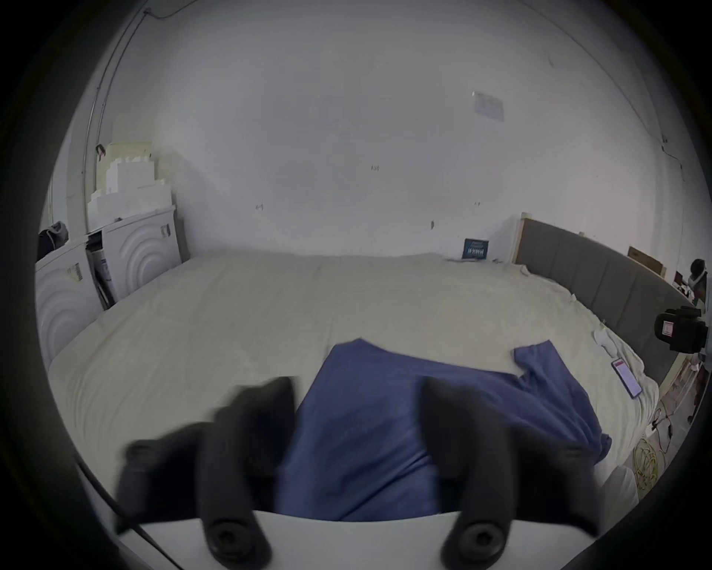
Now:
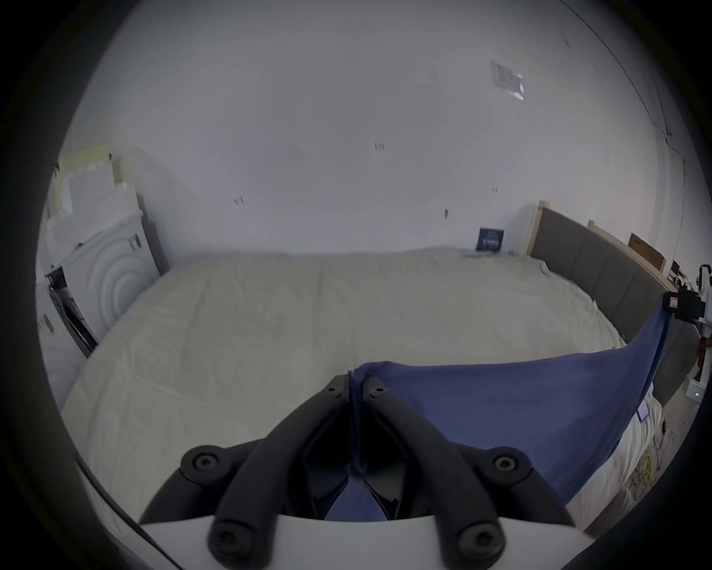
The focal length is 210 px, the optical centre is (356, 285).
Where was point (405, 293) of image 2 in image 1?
[385, 279]
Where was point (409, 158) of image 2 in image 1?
[399, 177]
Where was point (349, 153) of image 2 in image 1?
[350, 171]
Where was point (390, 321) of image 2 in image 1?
[369, 293]
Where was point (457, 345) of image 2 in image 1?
[422, 311]
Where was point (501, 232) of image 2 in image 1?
[486, 242]
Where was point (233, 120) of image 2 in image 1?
[259, 139]
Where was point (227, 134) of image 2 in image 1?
[254, 150]
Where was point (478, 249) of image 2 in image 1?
[464, 258]
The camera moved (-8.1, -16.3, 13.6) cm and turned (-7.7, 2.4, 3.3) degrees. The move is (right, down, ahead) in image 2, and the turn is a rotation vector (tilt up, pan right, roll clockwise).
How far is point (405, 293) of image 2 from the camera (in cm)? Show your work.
Same point in image 1: (385, 279)
Lens distortion: small
With the camera's turn undone = (385, 279) rotated by (7.7, -2.4, -3.3) degrees = (375, 249)
Parallax in y = 249 - 293 = -44 px
Pixels from centre = 249 - 285 = -36 px
Depth = (focal length * move down - pixels from centre * move ahead) / parallax = (210 * (-16.3) - (-36) * 13.6) / (-44) = (-3423 - (-489.6)) / (-44) = -2933.4 / (-44) = 66.7 cm
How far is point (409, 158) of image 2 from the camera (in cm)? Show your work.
Same point in image 1: (399, 177)
Lens distortion: too large to triangulate
Depth by eye ≈ 78.3 cm
